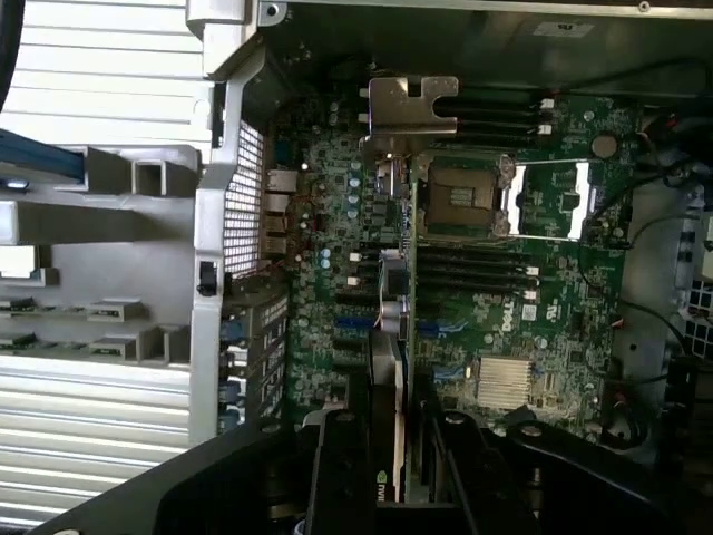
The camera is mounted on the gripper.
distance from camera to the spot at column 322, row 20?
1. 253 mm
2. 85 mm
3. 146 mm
1
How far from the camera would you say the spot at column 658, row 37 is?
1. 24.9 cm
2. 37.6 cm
1
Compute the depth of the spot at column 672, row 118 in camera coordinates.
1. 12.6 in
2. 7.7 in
1
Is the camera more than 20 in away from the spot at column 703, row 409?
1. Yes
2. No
2
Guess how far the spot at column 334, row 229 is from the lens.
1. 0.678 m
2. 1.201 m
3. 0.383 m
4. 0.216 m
3
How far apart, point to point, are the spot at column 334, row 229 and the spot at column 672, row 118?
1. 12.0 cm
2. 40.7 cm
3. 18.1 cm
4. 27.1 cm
4
